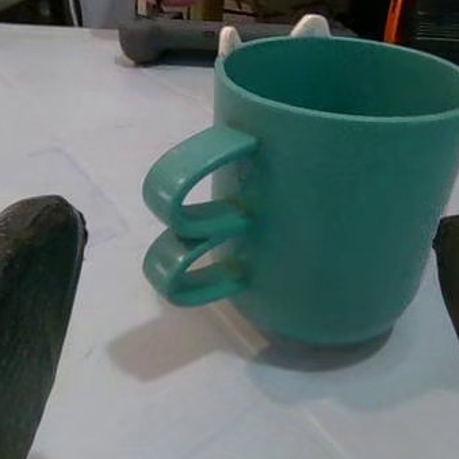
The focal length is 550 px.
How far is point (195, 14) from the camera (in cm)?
55.0
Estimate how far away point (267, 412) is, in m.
0.180
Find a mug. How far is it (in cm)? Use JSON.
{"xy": [347, 184], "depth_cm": 15.3}
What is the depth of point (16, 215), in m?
0.085
